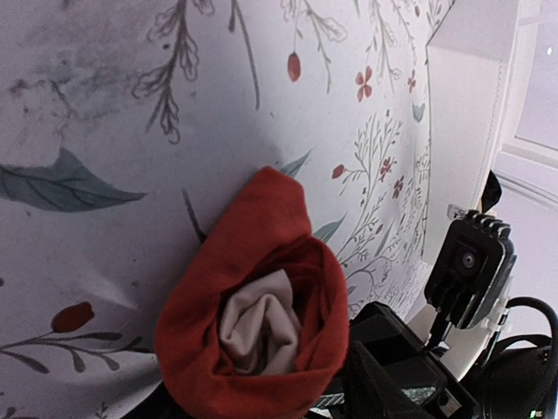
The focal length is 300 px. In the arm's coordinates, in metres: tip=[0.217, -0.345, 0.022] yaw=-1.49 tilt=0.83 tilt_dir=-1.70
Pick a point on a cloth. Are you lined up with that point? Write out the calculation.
Cloth: pixel (262, 236)
Spot straight below the gripper: (239, 324)
Error right in the picture ≈ 0.005 m
Error up in the picture ≈ 0.047 m
Picture right, in the arm's axes = (cos(yaw), sin(yaw)) = (cos(-1.49), sin(-1.49)) = (0.081, -0.997)
Picture up, in the arm's axes = (-sin(yaw), cos(yaw)) = (0.997, 0.081)
Move = error right · picture right + error up · picture up = 0.005 · (0.081, -0.997) + 0.047 · (0.997, 0.081) = (0.047, -0.001) m
Target = tip + move = (0.217, -0.345) + (0.047, -0.001) = (0.264, -0.346) m
Distance to move = √(0.047² + (-0.001)²) = 0.047 m
Lined up (within 0.02 m)? 0.047 ≥ 0.02, so no
